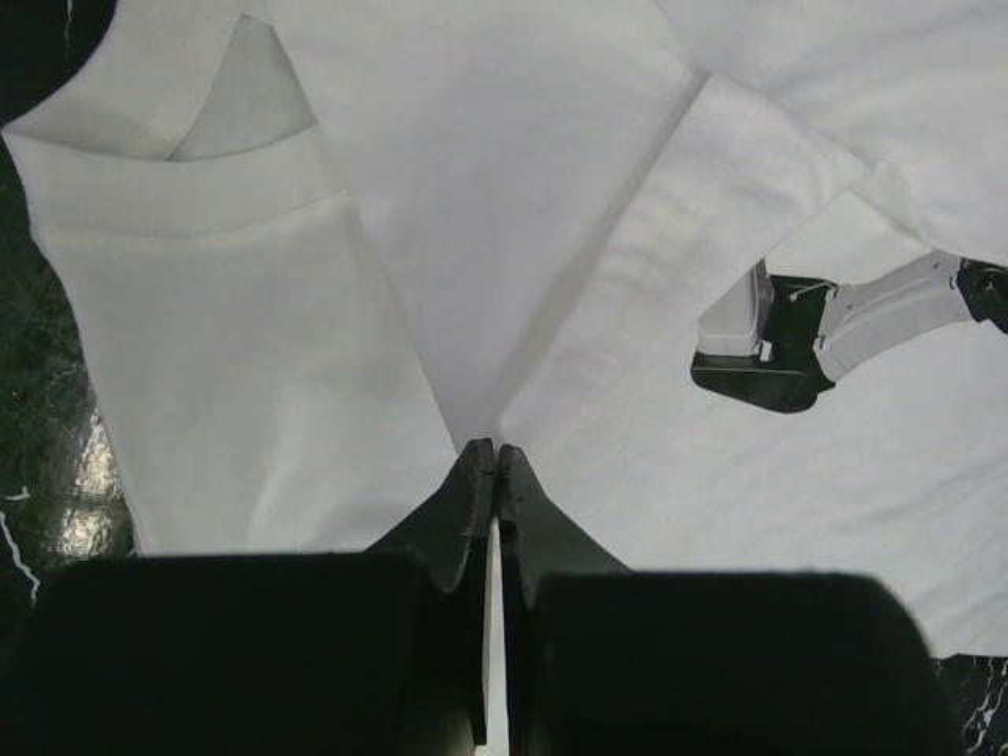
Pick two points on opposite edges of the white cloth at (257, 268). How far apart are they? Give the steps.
Physical size ~ 9.3 cm
Edge pixels: (80, 329), (361, 234)
Size in the image = sqrt((361 - 80)**2 + (329 - 234)**2) = 297 px
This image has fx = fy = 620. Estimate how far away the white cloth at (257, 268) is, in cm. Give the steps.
Depth = focal length * physical size / size in the image = 620 * 9.3 / 297 = 19.4 cm
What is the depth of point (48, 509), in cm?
19.7
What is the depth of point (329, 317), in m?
0.213
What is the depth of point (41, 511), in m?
0.196
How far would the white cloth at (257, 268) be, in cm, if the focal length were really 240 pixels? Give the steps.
Depth = focal length * physical size / size in the image = 240 * 9.3 / 297 = 7.5 cm
